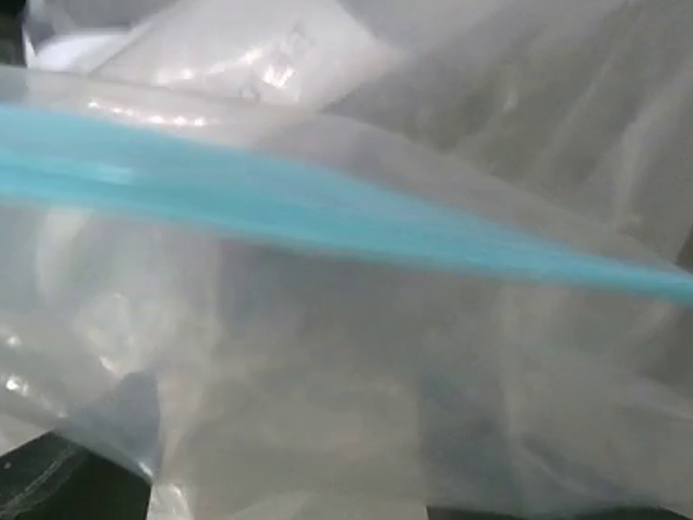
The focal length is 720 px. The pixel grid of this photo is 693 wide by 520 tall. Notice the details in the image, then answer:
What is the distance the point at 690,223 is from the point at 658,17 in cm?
5.7

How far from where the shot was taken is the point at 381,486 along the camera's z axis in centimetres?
21.5

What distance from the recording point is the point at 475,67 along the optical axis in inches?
8.34

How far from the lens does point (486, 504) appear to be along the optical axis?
98 millimetres

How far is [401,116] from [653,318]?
0.088 meters

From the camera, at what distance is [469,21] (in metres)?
0.213

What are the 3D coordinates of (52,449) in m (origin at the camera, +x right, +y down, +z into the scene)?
(-0.041, 0.026, 0.097)

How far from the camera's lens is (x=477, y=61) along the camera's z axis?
0.696 feet

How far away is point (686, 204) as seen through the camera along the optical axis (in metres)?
0.183

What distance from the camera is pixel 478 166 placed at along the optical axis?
0.213 metres

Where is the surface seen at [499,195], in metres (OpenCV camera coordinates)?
(0.043, -0.018, 0.207)

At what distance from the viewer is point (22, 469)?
8.9cm

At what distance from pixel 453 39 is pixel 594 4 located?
0.039 m

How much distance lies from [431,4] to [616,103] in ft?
0.198
